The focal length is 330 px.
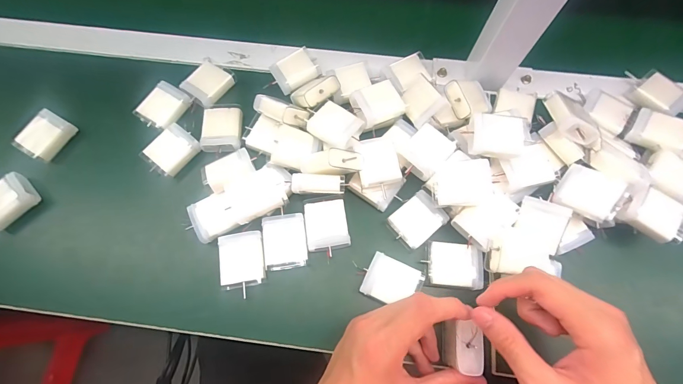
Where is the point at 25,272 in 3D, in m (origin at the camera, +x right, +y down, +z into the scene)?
(-0.312, 0.080, 0.331)

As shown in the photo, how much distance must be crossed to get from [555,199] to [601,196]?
0.119 ft

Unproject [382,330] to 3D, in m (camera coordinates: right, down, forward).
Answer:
(0.030, 0.102, 0.246)

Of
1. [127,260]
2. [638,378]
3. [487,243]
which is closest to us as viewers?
[638,378]

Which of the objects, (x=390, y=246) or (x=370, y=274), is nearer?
(x=370, y=274)

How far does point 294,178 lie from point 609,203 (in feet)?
0.954

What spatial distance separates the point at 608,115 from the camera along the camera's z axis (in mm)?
366

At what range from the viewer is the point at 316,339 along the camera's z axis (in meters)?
0.311

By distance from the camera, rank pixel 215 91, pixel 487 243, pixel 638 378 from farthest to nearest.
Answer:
1. pixel 215 91
2. pixel 487 243
3. pixel 638 378

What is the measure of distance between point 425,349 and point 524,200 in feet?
0.550

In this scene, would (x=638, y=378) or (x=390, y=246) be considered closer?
(x=638, y=378)

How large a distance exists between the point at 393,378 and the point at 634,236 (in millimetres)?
285

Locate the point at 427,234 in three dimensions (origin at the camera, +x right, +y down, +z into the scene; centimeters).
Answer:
(8.4, 4.2, 32.4)

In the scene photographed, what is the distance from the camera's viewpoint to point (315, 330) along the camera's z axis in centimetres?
31.3

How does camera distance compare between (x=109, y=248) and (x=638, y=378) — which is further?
(x=109, y=248)

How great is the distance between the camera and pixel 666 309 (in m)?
0.319

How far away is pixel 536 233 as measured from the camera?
30.9 cm

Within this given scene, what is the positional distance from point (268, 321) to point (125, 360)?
37.22 inches

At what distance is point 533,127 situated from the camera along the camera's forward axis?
36.0 centimetres

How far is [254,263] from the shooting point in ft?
1.046

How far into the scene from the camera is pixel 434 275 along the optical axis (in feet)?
1.036

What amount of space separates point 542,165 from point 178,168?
0.372 meters

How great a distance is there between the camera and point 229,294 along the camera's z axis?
32.0cm
